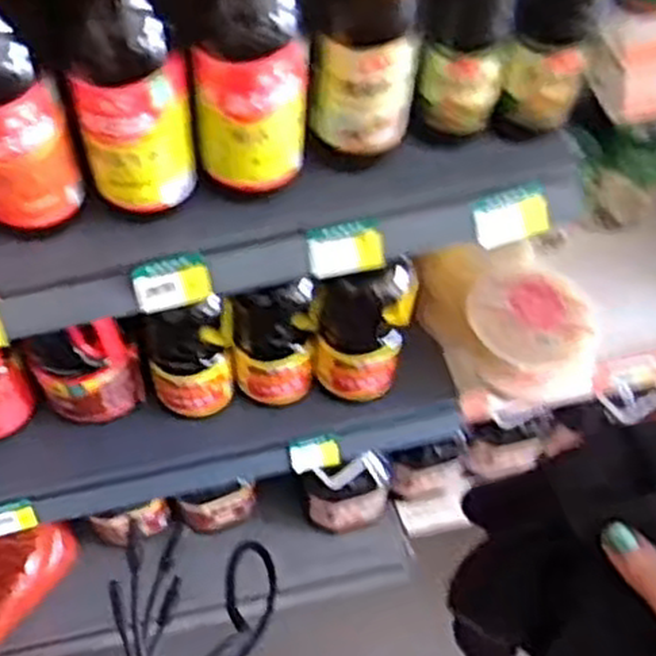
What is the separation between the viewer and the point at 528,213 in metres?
0.637

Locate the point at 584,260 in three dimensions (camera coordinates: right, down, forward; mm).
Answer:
(305, -80, 1116)

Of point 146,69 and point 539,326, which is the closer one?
point 146,69

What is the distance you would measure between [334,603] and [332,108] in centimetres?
91.8

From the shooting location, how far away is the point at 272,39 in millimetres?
505

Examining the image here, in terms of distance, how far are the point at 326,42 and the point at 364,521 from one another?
886 mm

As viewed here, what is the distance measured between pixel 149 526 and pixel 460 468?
0.484m

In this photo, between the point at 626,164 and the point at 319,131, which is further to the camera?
the point at 626,164

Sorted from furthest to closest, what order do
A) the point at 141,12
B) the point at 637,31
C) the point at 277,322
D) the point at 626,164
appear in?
1. the point at 626,164
2. the point at 277,322
3. the point at 637,31
4. the point at 141,12

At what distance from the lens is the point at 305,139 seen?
608 millimetres

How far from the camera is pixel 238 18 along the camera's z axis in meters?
0.489

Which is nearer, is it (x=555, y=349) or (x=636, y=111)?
(x=636, y=111)

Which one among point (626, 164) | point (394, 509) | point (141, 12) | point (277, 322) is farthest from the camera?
point (394, 509)

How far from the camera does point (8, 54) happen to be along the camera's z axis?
47.1 cm

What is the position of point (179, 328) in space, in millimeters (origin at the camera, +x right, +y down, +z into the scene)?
(-149, 0, 842)

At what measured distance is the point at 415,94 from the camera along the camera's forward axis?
0.606 metres

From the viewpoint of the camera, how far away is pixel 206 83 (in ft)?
1.715

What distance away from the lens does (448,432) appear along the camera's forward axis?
1172mm

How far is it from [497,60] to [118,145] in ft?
0.829

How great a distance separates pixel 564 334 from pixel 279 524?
574mm

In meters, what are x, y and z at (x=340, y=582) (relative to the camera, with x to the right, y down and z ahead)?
(0.015, 0.387, 1.308)

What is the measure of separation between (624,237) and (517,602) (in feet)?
2.191

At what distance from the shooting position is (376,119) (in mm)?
592
